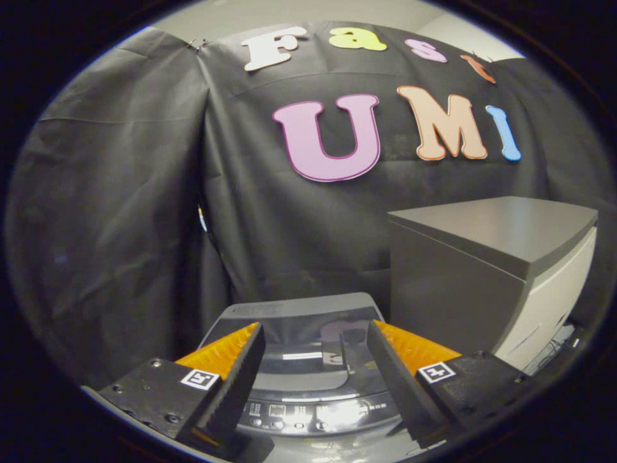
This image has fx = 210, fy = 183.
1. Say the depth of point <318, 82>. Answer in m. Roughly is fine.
0.48
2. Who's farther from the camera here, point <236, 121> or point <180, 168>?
point <236, 121>
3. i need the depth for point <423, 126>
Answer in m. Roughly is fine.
0.47
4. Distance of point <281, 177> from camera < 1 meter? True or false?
true
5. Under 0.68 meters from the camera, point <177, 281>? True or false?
true
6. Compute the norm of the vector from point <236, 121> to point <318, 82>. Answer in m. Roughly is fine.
0.28
